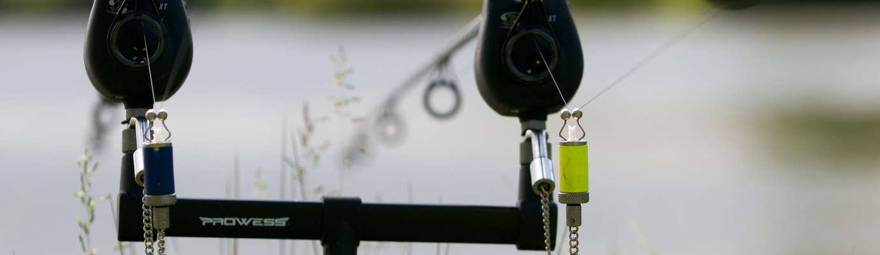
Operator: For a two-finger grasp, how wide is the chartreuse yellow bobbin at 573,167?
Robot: 1.5 cm
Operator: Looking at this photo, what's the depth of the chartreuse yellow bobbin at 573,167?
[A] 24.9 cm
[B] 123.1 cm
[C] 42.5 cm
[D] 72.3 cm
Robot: [D]
